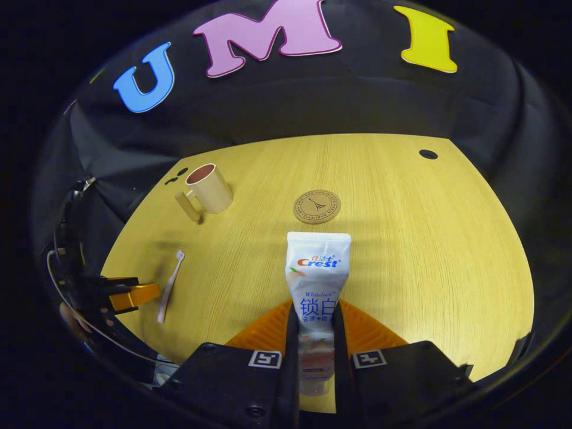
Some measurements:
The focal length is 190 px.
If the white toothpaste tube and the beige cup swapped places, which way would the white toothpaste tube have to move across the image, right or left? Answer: Left
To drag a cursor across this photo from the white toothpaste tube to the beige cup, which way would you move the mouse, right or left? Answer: Left
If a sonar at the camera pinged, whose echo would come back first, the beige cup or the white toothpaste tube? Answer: The white toothpaste tube
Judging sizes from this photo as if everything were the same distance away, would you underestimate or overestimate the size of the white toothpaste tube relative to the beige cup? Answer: Overestimate
